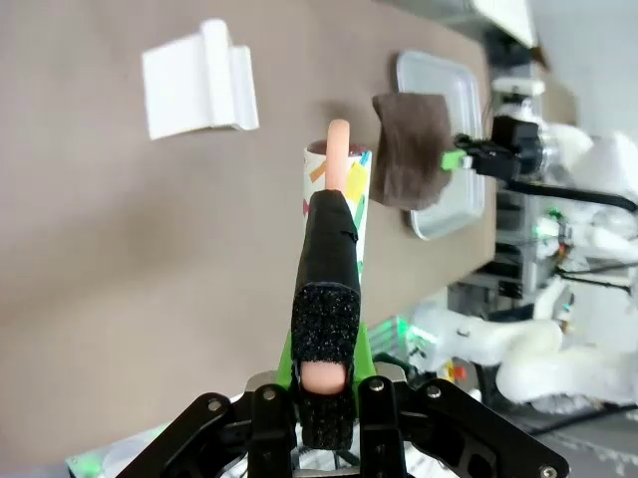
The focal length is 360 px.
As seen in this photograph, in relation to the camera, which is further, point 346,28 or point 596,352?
point 596,352

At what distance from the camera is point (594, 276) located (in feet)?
7.00

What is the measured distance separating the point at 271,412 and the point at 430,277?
705 millimetres

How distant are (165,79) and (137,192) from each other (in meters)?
0.13

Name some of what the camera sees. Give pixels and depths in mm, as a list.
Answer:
- roller (338, 194): 163 mm
- table (121, 260): 356 mm

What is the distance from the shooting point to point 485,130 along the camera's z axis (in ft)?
2.77

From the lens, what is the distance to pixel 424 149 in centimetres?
42.4

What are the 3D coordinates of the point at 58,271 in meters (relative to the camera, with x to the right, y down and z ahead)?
(-0.284, 0.015, 0.309)

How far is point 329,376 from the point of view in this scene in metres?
0.11

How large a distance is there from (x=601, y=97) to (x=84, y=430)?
3.87 m

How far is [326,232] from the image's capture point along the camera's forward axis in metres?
0.13

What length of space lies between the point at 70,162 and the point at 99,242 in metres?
0.09

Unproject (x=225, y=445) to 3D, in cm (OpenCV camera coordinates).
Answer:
(-3.1, 5.9, 9.9)

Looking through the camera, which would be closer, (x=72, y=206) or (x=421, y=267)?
(x=72, y=206)

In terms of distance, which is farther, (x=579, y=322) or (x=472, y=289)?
(x=579, y=322)

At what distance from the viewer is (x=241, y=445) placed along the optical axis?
102 mm

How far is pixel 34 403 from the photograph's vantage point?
11.58 inches

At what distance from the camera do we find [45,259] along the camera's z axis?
11.72 inches
